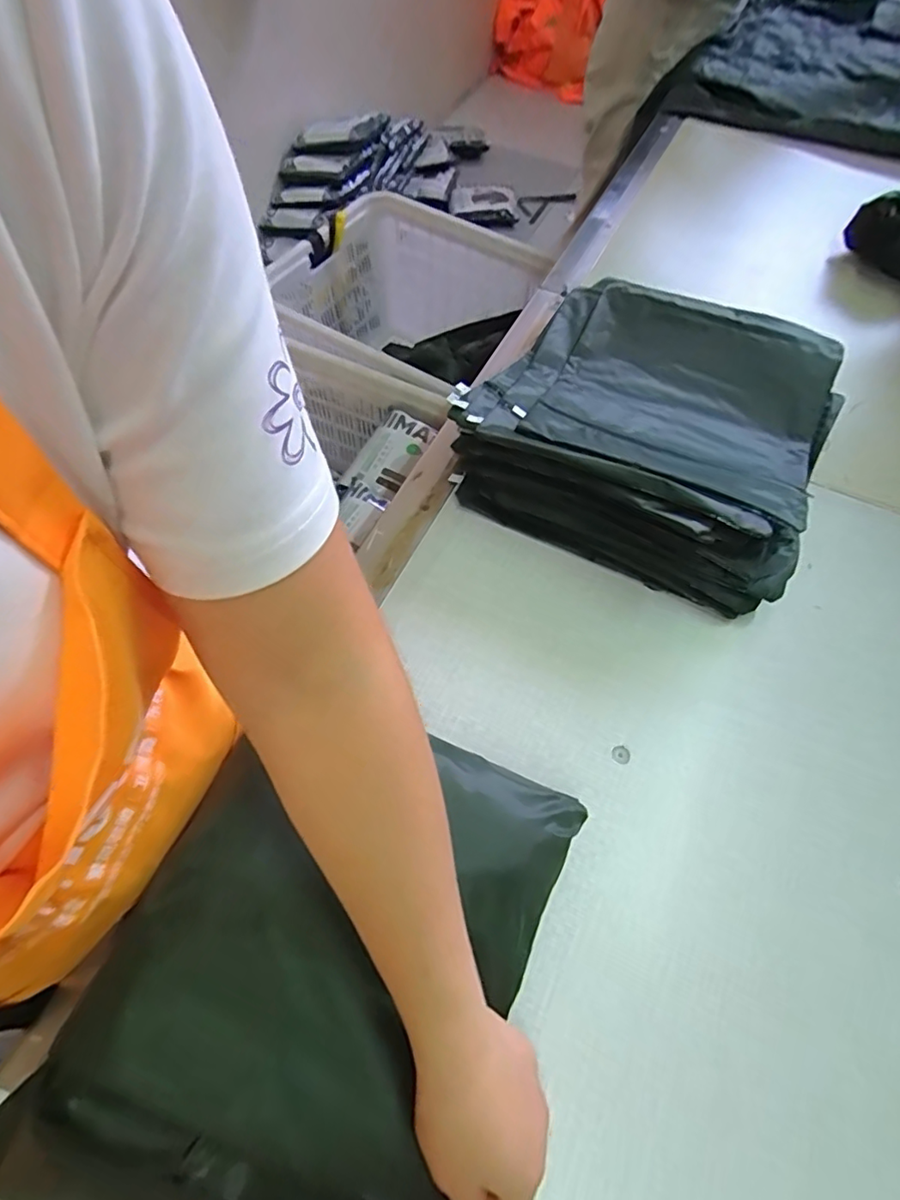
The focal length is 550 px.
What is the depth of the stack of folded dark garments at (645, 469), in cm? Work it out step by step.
Endpoints: (451, 404), (805, 521)
Physical size ≈ 38.6 cm
Apparent size = √((805 - 451)² + (521 - 404)²) = 373 px
Distance = focal length × physical size / apparent size = 550 × 38.6 / 373 = 56.9 cm
